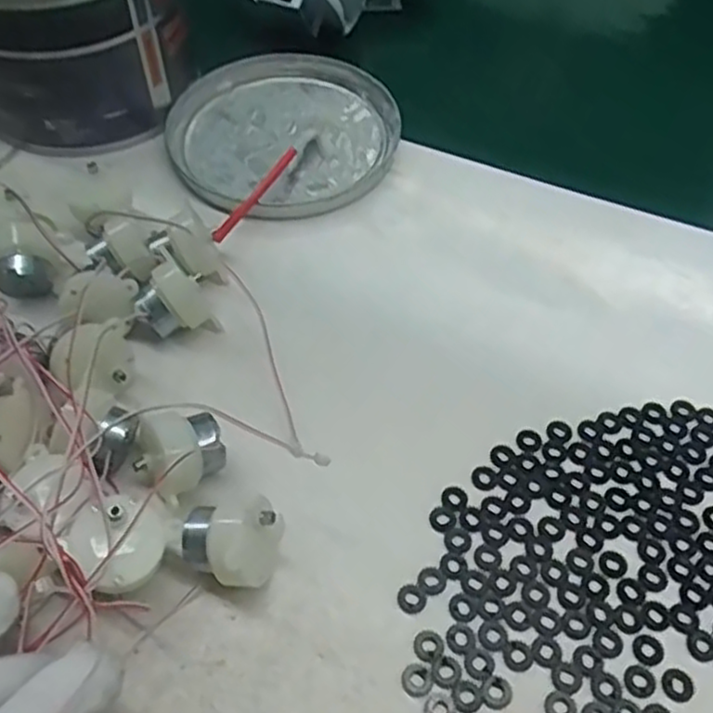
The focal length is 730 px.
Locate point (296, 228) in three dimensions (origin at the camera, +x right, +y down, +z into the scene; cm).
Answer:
(-3.1, -6.6, 37.7)

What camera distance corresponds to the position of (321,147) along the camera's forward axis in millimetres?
416

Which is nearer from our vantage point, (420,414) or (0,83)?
(420,414)

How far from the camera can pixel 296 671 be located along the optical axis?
255mm

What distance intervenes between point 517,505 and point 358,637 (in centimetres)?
8.1

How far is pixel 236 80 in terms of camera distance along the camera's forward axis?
0.453m

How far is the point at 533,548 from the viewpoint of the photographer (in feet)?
0.922

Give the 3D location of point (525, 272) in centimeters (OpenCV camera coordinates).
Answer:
(8.4, -4.2, 36.3)

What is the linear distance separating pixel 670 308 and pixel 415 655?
0.205 m

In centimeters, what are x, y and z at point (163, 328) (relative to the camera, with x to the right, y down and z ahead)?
(-8.7, -1.3, 32.9)

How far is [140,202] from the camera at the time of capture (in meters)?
0.381

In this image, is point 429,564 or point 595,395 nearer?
point 429,564

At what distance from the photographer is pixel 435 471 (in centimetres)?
30.0

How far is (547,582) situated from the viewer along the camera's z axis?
27.3cm

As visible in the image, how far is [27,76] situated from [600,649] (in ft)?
1.236

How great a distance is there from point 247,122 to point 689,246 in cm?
25.5

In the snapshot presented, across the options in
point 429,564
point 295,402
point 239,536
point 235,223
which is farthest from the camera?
point 235,223

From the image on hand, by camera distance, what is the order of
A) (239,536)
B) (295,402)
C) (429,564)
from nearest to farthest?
(239,536) → (429,564) → (295,402)

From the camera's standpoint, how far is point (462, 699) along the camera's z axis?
0.250m

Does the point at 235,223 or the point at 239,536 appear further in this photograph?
the point at 235,223

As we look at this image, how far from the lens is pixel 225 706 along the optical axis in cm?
24.8

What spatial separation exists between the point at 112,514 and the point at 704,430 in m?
0.242

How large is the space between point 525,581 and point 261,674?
10.2 cm
